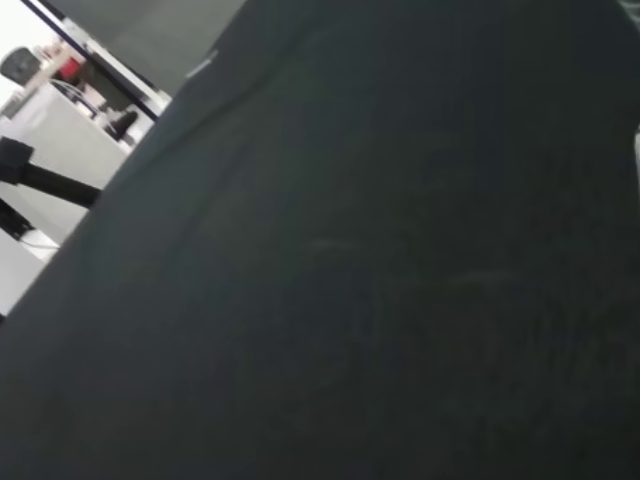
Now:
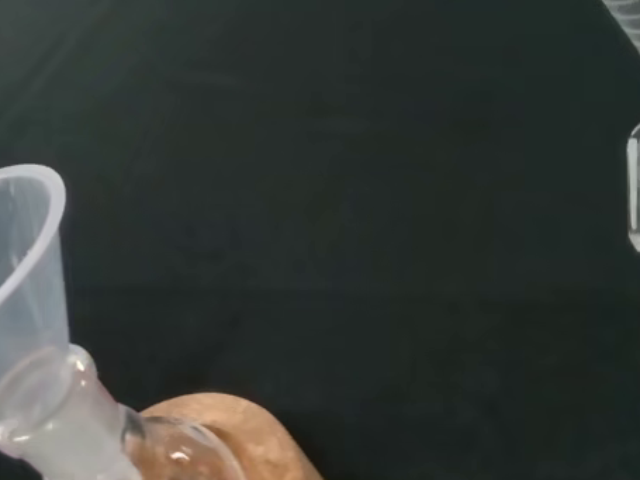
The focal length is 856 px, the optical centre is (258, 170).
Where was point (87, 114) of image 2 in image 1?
[169, 335]
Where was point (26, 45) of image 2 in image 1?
[131, 260]
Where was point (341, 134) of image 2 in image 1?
[480, 294]
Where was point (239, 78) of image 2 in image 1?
[337, 237]
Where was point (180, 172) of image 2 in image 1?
[257, 407]
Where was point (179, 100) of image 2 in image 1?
[266, 290]
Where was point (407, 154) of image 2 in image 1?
[600, 309]
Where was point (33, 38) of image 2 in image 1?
[139, 249]
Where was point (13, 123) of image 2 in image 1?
[99, 364]
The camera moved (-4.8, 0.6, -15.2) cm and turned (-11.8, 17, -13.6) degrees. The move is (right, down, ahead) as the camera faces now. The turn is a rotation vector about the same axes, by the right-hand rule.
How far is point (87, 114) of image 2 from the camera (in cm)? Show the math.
Match in image 1: (169, 335)
Lens distortion: small
Corrected for the turn = (169, 335) rotated by (11.8, -17, 13.6) degrees = (-117, 104)
Disparity in x = -117 - 87 = -204 px
Pixels from centre = -117 - 258 = -375 px
Depth = (focal length · move right - pixels from centre · move ahead) / disparity = (856 · (-4.8) - (-375) · (-15.2)) / (-204) = (-4108.8 - 5700) / (-204) = -9808.8 / (-204) = 48.1 cm
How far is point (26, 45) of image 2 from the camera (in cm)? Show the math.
Match in image 1: (131, 260)
Lens distortion: small
Corrected for the turn = (131, 260) rotated by (11.8, -17, 13.6) degrees = (-147, 15)
Disparity in x = -147 - 26 = -173 px
Pixels from centre = -147 - 258 = -405 px
Depth = (focal length · move right - pixels from centre · move ahead) / disparity = (856 · (-4.8) - (-405) · (-15.2)) / (-173) = (-4108.8 - 6156) / (-173) = -10264.8 / (-173) = 59.3 cm
